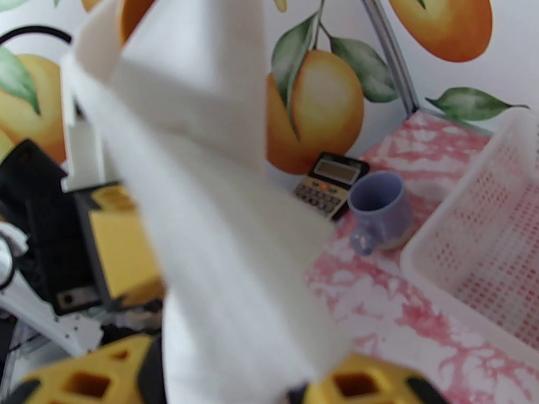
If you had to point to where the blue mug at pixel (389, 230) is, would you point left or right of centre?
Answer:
Right
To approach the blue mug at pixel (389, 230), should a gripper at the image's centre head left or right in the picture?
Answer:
Right
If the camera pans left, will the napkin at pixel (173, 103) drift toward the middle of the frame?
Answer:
Yes
